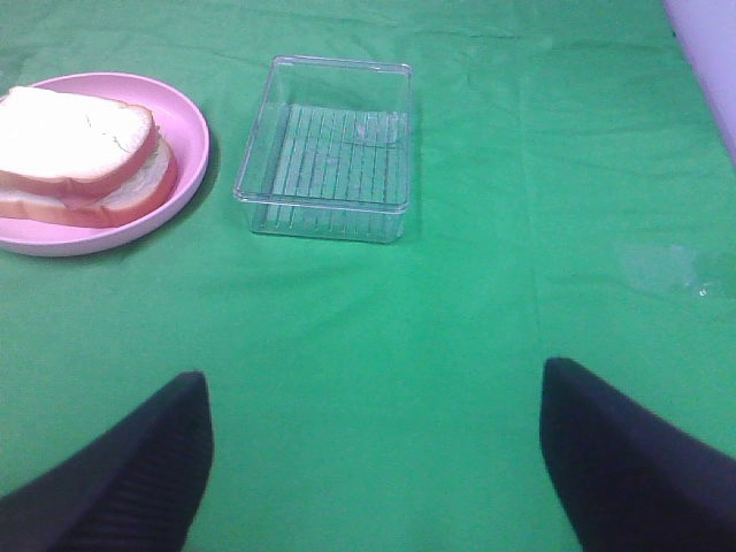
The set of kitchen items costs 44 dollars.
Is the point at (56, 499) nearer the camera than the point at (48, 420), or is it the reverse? the point at (56, 499)
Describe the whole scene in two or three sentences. A green surface fills most of the view, with bread on a pink plate at the upper left and an empty transparent container to the right of it. Two dark, blurry gripper fingers reach in from the bottom corners. The middle of the surface is bare.
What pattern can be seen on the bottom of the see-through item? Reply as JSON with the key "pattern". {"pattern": "parallel lines"}
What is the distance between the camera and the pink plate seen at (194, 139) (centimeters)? about 50.3cm
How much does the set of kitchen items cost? 44 dollars
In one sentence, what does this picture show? A pink plate holding slices of bread and an empty clear plastic container sit on a green surface.
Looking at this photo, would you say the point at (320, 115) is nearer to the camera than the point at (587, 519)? no
